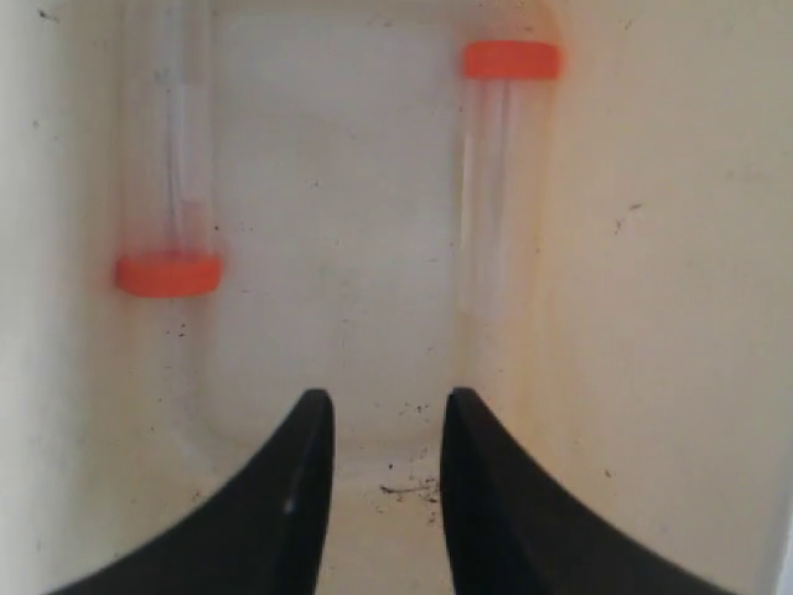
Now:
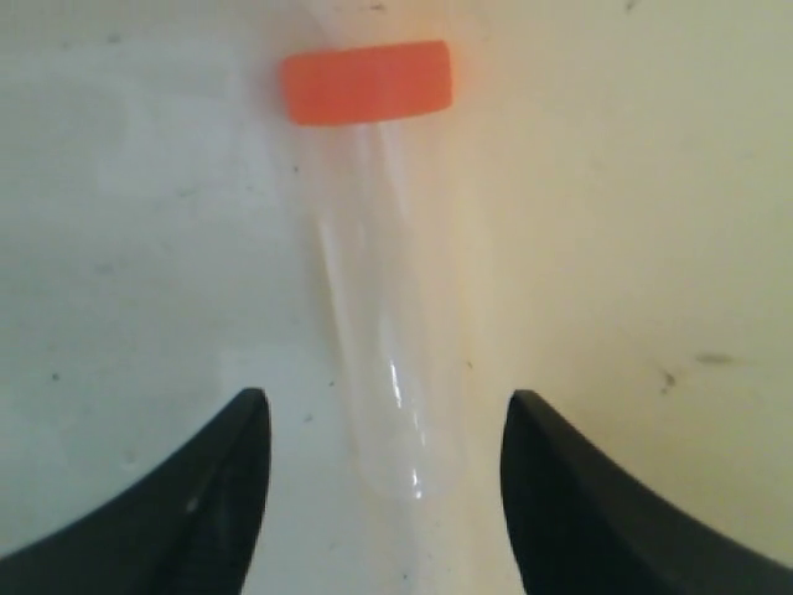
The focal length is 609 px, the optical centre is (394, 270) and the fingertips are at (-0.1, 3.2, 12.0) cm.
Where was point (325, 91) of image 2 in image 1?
[481, 57]
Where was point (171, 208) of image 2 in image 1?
[392, 114]
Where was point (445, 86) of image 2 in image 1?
[553, 67]
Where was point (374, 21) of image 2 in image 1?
[523, 34]
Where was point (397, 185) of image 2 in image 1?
[516, 117]
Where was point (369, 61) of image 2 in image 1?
[511, 48]
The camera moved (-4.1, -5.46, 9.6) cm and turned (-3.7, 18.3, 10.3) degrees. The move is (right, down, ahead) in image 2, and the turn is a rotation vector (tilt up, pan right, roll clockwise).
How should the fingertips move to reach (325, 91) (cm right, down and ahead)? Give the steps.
In image 1: (481, 57)
Lens distortion: small
Corrected for the turn = (481, 57) rotated by (3.7, -18.3, -10.3) degrees = (240, 13)
Disparity in x = 240 - 325 = -85 px
Pixels from centre = 240 - 394 = -154 px
Depth = (focal length * move right - pixels from centre * move ahead) / disparity = (609 * (-4.1) - (-154) * 9.6) / (-85) = (-2496.9 - (-1478.4)) / (-85) = -1018.5 / (-85) = 12.0 cm
Right of the camera = (x - centre x) * depth / focal length = (325 - 394) * 12.0 / 609 = -1.4 cm
Down from the camera = (y - centre y) * depth / focal length = (91 - 270) * 12.0 / 609 = -3.5 cm
Offset = (right, down, depth) - fingertips = (-1.4, -3.5, 12.0) - (-0.1, 3.2, 12.0) = (-1.3, -6.7, 0.0) cm
Would closing now pinch that exact spot? no
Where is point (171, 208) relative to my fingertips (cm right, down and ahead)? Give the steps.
In image 1: (392, 114)
Lens distortion: small
Corrected for the turn = (392, 114) rotated by (3.7, -18.3, -10.3) degrees = (154, 82)
Disparity in y = 82 - 208 = -126 px
Pixels from centre = 82 - 270 = -188 px
Depth = (focal length * move down - pixels from centre * move ahead) / disparity = (609 * (-5.46) - (-188) * 9.6) / (-126) = (-3325.14 - (-1804.8)) / (-126) = -1520.34 / (-126) = 12.1 cm
Right of the camera = (x - centre x) * depth / focal length = (171 - 394) * 12.1 / 609 = -4.4 cm
Down from the camera = (y - centre y) * depth / focal length = (208 - 270) * 12.1 / 609 = -1.2 cm
Offset = (right, down, depth) - fingertips = (-4.4, -1.2, 12.1) - (-0.1, 3.2, 12.0) = (-4.3, -4.4, 0.1) cm
Would closing now pinch that exact spot? no
